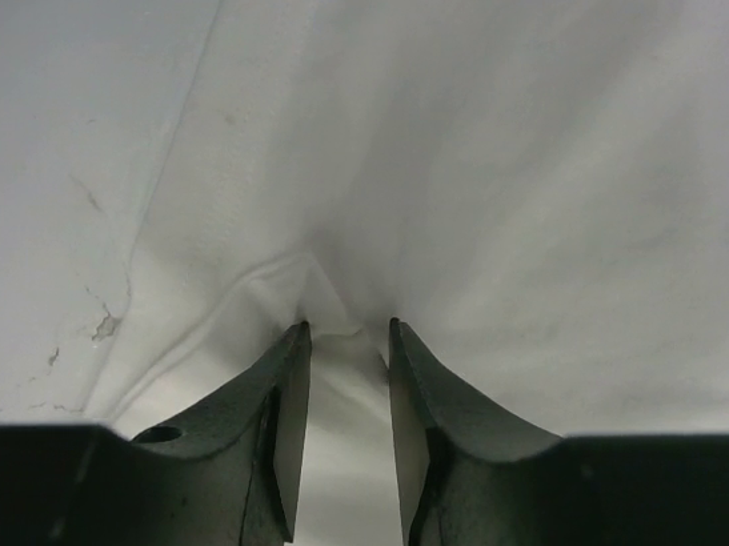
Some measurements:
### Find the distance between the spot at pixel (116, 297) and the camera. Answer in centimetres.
About 15.0 cm from the camera.

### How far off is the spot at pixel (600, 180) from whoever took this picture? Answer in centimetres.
13.9 cm.

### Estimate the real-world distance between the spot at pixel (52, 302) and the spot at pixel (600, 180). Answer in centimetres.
Roughly 15.8 cm.

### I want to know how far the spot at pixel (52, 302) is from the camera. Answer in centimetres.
Maybe 15.0 cm.

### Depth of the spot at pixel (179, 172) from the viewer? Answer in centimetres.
Maybe 13.6 cm.

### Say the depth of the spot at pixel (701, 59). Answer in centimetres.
I'd say 12.7 cm.

